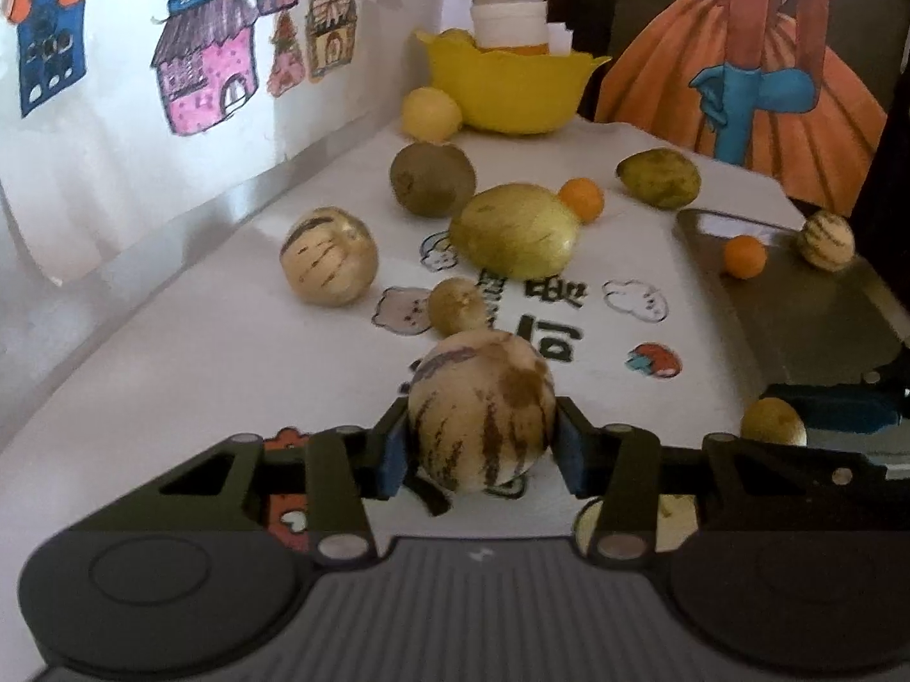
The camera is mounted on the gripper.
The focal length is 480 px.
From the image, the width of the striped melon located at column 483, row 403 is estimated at 0.044 m.
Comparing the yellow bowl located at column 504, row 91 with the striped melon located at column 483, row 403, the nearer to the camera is the striped melon.
